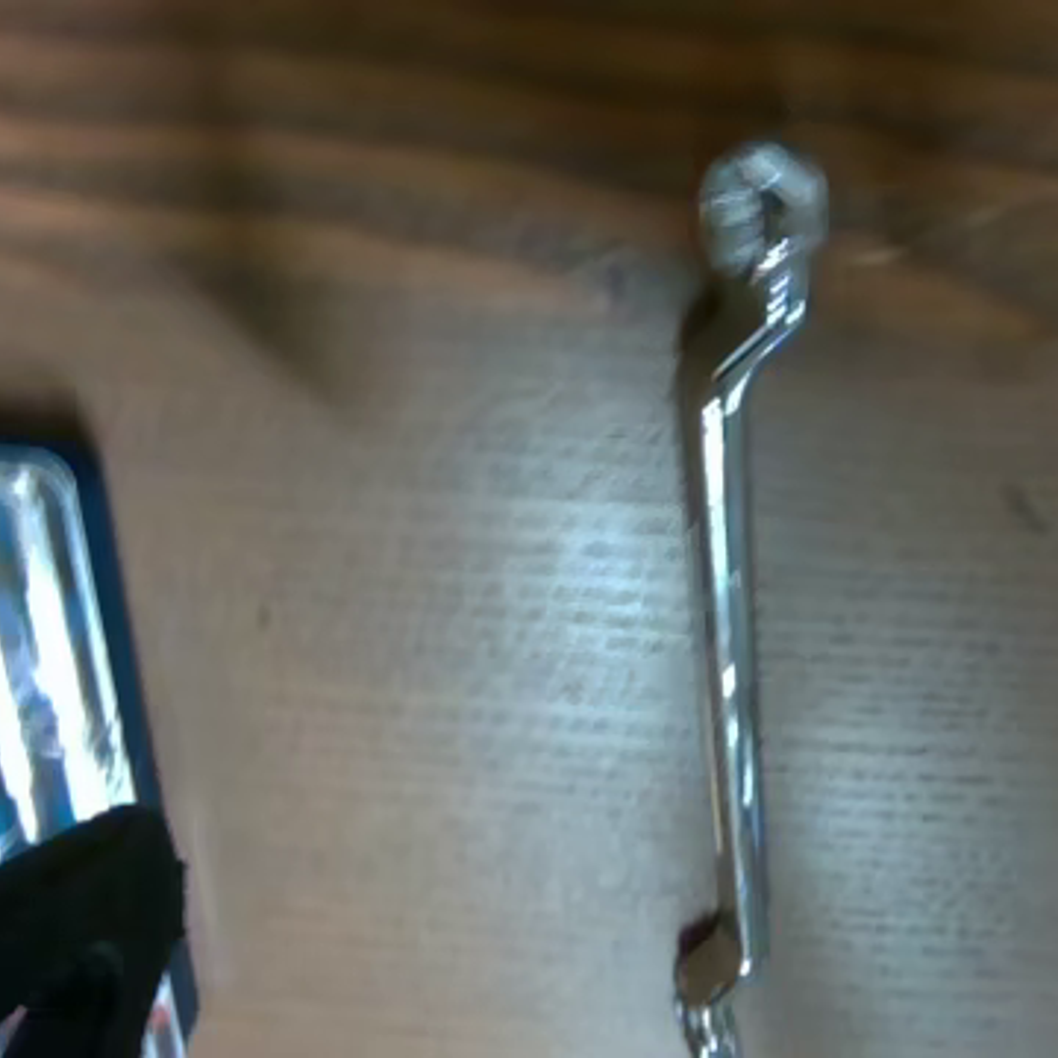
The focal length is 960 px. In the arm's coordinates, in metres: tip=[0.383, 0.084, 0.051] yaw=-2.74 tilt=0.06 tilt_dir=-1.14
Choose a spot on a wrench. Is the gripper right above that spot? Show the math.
Wrench: pixel (727, 589)
Where the gripper would land: (644, 592)
Offset right in the image ≈ 0.013 m
Offset up in the image ≈ 0.001 m
Image right, in the arm's axes = (cos(yaw), sin(yaw)) = (cos(-2.74), sin(-2.74)) = (-0.920, -0.391)
Image up, in the arm's axes = (-sin(yaw), cos(yaw)) = (0.391, -0.920)
Move = offset right × image right + offset up × image up = 0.013 × (-0.920, -0.391) + 0.001 × (0.391, -0.920) = (-0.012, -0.006) m
New position = tip + move = (0.383, 0.084) + (-0.012, -0.006) = (0.371, 0.078) m
Distance to move = √((-0.012)² + (-0.006)²) = 0.013 m
Lined up (within 0.02 m)? 0.013 < 0.02, so yes
